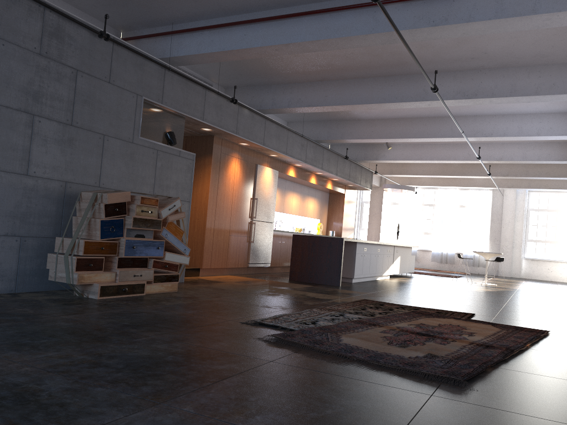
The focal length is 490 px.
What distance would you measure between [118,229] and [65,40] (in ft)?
7.74

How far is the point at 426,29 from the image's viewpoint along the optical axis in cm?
582

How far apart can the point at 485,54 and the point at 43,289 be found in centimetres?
706

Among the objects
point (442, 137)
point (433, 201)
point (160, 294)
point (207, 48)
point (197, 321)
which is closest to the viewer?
point (197, 321)

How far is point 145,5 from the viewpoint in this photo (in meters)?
6.90

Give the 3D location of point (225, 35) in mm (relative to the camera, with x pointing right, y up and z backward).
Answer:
(-1132, 2700, -7036)

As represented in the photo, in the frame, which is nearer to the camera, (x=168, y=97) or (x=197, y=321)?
(x=197, y=321)

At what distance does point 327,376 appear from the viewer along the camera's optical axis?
3.16 metres

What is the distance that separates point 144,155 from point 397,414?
5.76m

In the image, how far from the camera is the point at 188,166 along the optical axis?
8039mm

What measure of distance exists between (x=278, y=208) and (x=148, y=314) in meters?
8.26

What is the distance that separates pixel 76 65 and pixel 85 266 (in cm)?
251

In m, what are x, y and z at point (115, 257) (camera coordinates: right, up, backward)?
(-2.28, -0.41, -5.93)

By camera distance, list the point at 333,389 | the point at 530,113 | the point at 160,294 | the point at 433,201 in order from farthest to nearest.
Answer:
1. the point at 433,201
2. the point at 530,113
3. the point at 160,294
4. the point at 333,389

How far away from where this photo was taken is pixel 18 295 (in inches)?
210

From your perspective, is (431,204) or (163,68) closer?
(163,68)

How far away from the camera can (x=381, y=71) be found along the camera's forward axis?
872cm

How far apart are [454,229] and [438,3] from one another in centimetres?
1737

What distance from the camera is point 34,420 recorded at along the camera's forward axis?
2088 millimetres

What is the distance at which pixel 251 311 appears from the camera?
220 inches

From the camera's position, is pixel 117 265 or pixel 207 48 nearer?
pixel 117 265

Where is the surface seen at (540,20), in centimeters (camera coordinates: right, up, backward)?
(258, 222, -536)

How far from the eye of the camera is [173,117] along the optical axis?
7794mm
